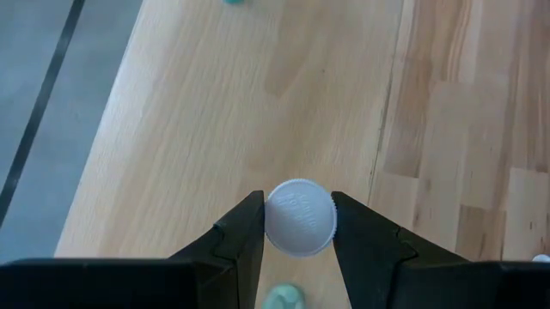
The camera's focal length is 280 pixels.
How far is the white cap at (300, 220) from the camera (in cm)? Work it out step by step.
Actual size ≈ 2.6 cm
Edge pixels: (300, 179), (300, 256)
Apparent size = 256 - 179 = 77 px
Distance from the camera = focal length × actual size / apparent size = 280 × 2.6 / 77 = 9.5 cm
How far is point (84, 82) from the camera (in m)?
1.419
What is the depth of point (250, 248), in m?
0.072
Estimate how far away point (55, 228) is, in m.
1.297
